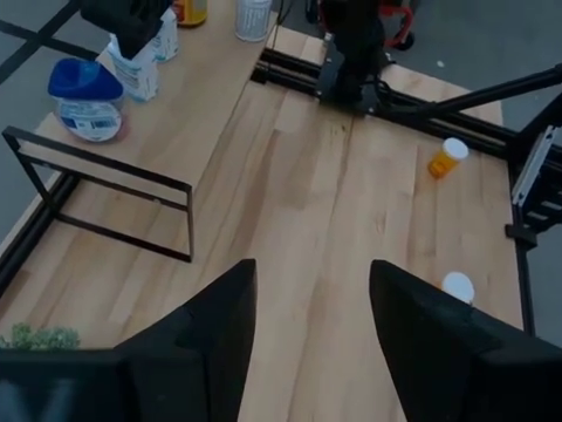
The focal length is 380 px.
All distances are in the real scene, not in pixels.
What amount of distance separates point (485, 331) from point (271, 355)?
46.9cm

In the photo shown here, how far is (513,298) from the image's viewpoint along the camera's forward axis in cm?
61.7

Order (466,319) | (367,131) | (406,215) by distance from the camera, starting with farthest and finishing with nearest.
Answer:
(367,131) > (406,215) > (466,319)

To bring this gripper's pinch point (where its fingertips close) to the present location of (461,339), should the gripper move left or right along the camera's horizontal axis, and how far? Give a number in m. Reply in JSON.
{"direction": "right", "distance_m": 0.019}

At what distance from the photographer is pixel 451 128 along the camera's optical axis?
2.556ft

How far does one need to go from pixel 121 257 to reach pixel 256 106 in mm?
374

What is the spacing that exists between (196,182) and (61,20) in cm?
212.4

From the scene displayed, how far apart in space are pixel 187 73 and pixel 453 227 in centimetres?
50.7

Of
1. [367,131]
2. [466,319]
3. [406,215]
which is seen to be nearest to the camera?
[466,319]

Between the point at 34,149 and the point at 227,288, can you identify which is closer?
the point at 227,288

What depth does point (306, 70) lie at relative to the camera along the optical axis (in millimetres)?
783

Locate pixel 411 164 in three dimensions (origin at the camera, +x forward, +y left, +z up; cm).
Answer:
(72.5, -25.1, 8.9)

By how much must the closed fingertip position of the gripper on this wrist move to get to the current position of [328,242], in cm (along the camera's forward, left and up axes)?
(49.3, -6.4, -2.9)

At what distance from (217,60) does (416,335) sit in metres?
0.540

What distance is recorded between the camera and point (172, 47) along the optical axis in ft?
1.692

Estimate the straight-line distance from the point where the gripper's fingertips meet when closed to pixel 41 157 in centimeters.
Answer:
41.8

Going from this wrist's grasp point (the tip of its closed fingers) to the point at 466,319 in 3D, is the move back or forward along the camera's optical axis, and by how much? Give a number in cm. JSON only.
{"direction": "back", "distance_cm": 4.0}

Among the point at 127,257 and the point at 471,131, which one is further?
the point at 471,131

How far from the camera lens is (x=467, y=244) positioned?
2.148 feet

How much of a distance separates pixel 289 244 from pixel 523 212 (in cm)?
48.5

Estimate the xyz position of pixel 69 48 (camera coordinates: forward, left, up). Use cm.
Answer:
(190.7, 106.2, 81.5)

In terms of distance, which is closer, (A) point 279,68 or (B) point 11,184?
(A) point 279,68

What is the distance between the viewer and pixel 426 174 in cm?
72.0

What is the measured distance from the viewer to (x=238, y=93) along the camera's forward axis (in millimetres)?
522

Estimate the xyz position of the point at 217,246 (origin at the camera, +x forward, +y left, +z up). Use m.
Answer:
(0.563, 0.094, -0.053)

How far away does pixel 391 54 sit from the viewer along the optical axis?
2354 millimetres

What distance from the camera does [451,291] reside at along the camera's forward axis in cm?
52.2
